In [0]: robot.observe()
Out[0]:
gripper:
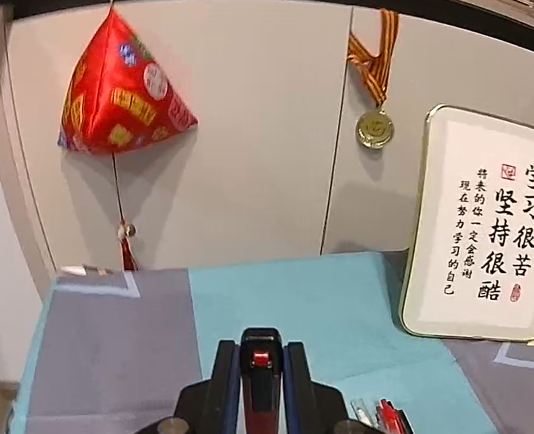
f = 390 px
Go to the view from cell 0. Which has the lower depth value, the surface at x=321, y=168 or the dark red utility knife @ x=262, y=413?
The dark red utility knife @ x=262, y=413.
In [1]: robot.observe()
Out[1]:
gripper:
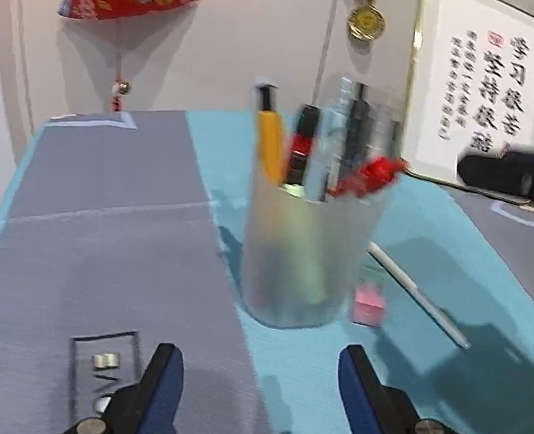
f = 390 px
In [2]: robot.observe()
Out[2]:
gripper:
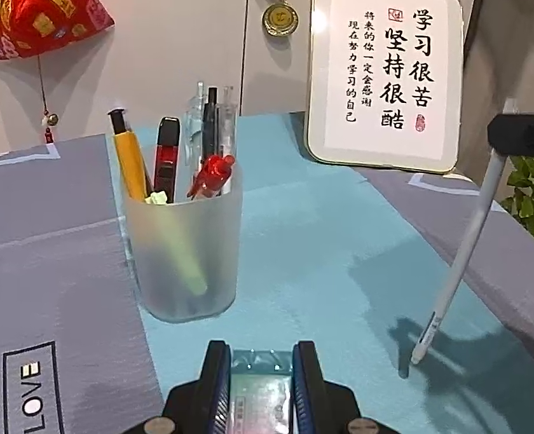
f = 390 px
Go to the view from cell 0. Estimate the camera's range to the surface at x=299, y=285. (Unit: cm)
Roughly 45 cm.
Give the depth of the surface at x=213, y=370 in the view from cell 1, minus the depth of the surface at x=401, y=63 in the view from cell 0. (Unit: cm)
-38 cm.
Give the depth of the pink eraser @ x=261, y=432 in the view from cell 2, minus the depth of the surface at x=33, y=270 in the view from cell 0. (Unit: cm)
-51 cm.
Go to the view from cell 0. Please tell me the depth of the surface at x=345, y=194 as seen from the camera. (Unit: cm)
Roughly 70 cm.
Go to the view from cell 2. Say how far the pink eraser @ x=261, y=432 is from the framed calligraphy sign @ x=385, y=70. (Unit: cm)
Roughly 42 cm.
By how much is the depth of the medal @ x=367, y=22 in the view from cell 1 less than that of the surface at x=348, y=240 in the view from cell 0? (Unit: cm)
14 cm.
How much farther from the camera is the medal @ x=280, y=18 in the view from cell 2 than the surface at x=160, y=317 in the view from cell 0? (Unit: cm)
25 cm.
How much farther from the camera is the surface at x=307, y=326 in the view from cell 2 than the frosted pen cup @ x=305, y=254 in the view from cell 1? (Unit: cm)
6 cm.
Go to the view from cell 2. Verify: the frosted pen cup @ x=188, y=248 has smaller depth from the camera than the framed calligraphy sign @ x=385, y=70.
Yes.
